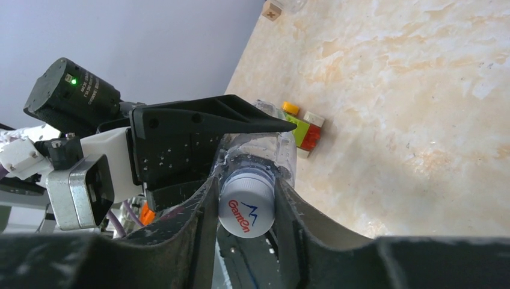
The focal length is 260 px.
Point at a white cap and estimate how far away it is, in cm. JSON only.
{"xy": [246, 200], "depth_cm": 13.7}
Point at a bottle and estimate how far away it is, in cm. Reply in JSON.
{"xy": [255, 156], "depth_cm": 16.8}
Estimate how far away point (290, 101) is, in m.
0.44
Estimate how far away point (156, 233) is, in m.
0.07
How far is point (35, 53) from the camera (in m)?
0.57
